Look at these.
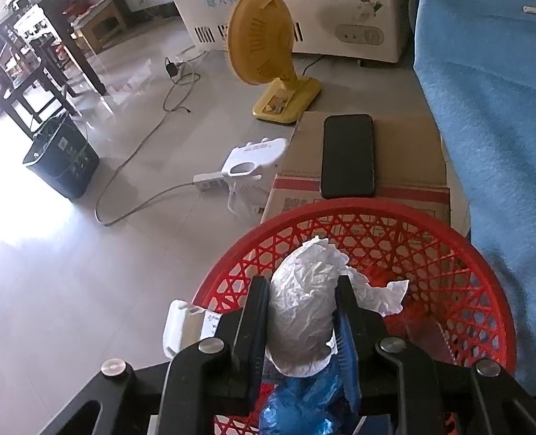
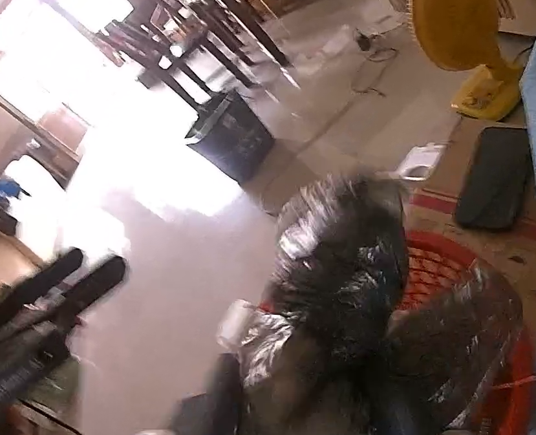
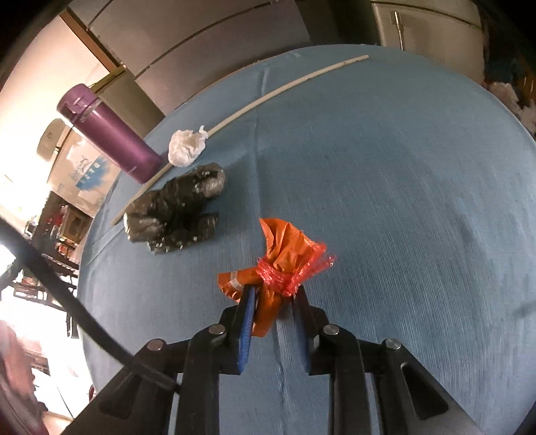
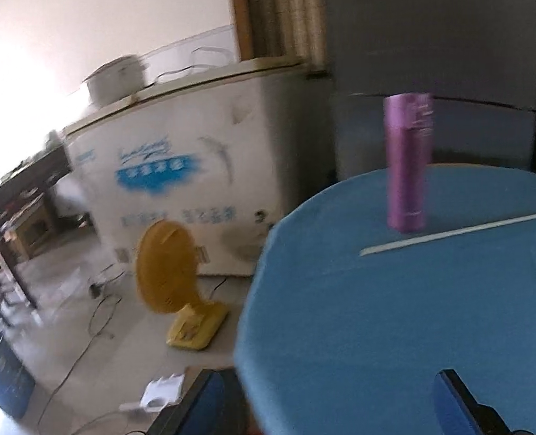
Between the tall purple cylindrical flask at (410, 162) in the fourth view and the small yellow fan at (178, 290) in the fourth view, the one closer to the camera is the tall purple cylindrical flask.
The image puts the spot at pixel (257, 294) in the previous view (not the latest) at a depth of 11.1 cm.
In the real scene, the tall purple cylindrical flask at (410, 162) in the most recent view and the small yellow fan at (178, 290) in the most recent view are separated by 94.5 cm, point to point.
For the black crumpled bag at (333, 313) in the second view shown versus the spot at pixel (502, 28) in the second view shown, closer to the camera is the black crumpled bag at (333, 313) in the second view shown.
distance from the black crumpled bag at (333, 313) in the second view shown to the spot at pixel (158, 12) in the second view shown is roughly 458.4 cm
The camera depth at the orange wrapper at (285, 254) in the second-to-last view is 11.5 cm.
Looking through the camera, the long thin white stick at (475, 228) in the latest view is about 47.3 cm away.
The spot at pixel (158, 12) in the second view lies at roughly 386.4 cm from the camera.
